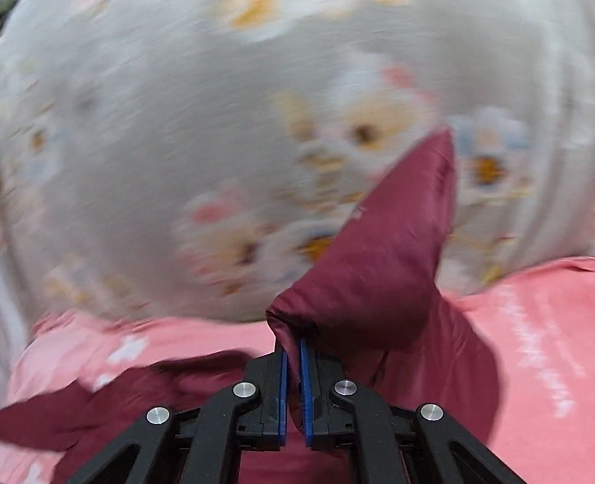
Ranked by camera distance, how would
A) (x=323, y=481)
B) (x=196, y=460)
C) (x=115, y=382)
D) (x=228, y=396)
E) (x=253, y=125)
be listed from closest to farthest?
1. (x=196, y=460)
2. (x=228, y=396)
3. (x=323, y=481)
4. (x=253, y=125)
5. (x=115, y=382)

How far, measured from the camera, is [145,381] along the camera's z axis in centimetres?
40.7

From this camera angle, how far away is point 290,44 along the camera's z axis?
296 mm

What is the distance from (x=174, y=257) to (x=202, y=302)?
12.0 centimetres

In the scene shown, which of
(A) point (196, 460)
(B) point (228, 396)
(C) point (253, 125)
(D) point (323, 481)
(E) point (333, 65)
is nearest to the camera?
(A) point (196, 460)

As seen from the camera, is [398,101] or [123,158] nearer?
[398,101]

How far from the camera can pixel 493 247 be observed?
0.384 metres

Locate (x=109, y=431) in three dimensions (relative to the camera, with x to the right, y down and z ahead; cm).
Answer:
(-32.0, 31.1, 30.4)

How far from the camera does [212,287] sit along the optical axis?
52.9 centimetres

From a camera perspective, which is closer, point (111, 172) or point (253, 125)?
point (253, 125)

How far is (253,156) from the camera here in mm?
376

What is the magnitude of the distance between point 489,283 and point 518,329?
0.102m

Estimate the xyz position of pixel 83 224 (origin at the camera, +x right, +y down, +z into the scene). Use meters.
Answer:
(-0.494, -0.053, 0.502)

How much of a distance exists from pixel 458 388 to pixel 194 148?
1.620 feet

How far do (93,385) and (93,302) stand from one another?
0.964ft

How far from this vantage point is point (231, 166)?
385 millimetres

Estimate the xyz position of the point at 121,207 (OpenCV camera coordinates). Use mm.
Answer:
(-340, -75, 459)

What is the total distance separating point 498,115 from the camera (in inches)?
11.38

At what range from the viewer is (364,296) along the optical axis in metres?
0.098

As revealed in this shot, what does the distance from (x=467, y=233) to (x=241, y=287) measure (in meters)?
0.416

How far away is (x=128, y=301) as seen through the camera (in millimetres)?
606

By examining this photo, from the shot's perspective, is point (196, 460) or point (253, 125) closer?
point (196, 460)

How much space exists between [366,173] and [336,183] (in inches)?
1.77
